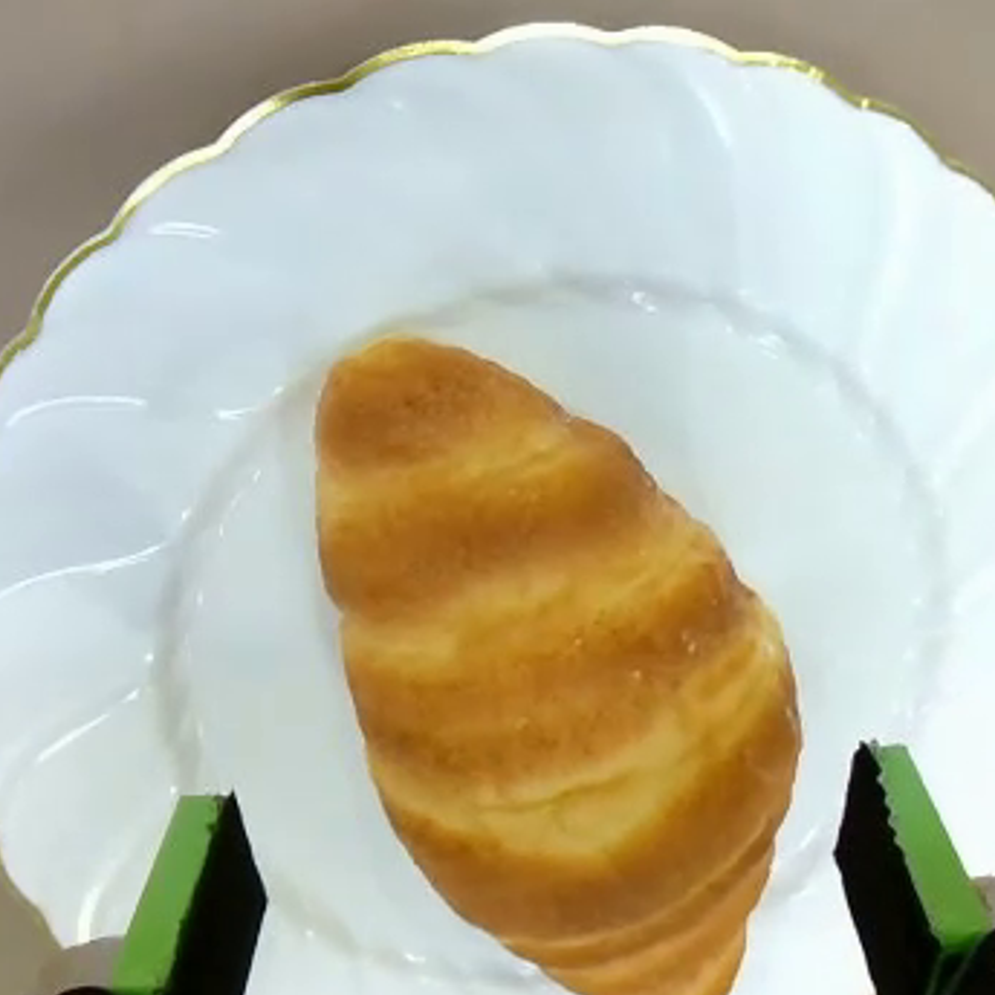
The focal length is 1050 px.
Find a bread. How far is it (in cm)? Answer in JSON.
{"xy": [571, 681], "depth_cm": 14.3}
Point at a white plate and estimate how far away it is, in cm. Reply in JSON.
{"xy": [663, 221], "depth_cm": 15.4}
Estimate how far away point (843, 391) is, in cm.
16.8
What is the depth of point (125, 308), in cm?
14.9
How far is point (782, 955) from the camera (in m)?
0.21
